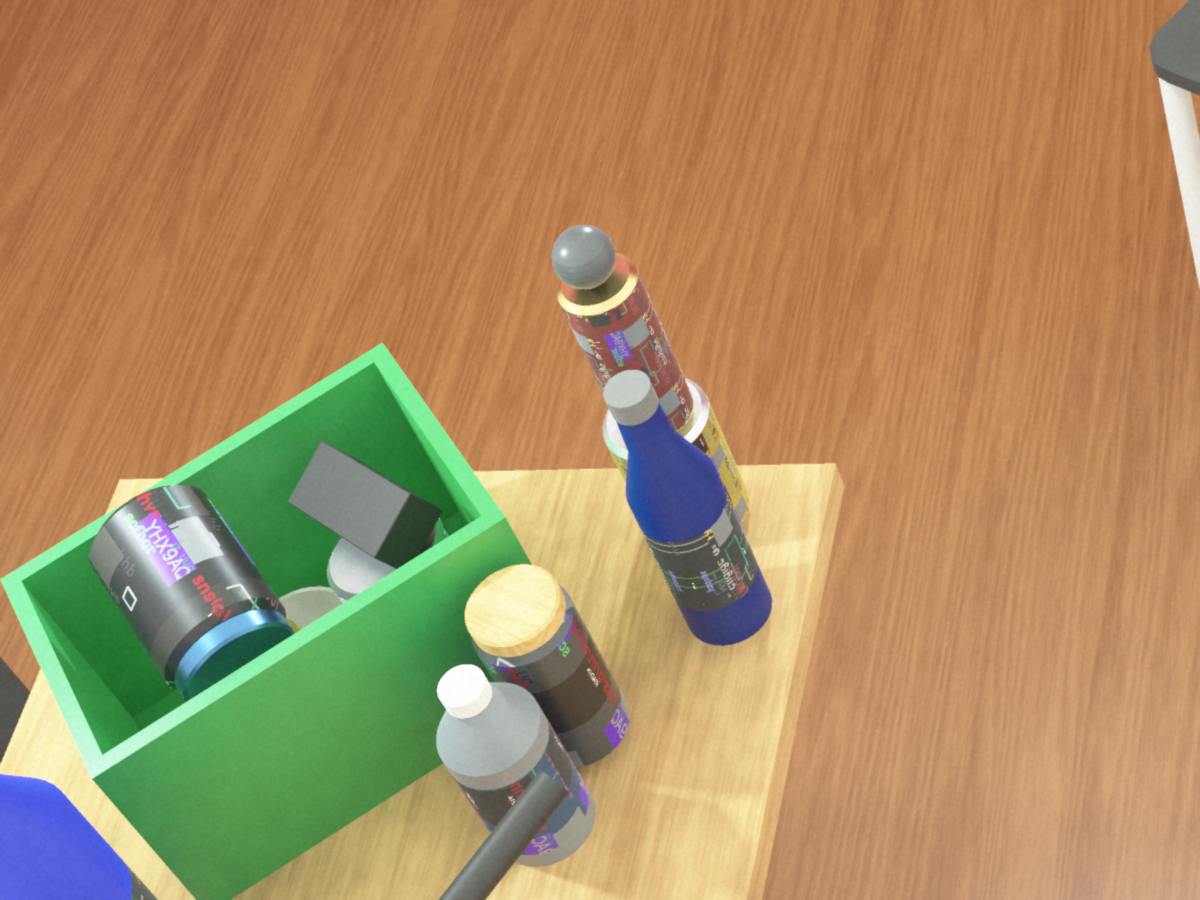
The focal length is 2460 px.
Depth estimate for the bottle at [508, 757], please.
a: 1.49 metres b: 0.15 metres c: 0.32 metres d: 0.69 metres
a: 1.49 metres
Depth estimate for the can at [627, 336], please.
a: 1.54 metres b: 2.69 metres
a: 1.54 metres
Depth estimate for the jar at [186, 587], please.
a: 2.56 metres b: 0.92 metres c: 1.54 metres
c: 1.54 metres
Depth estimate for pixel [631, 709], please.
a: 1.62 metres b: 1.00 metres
a: 1.62 metres
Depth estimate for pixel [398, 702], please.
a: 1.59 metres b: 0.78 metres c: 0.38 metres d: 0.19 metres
a: 1.59 metres
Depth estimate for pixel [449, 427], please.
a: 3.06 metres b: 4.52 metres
a: 3.06 metres
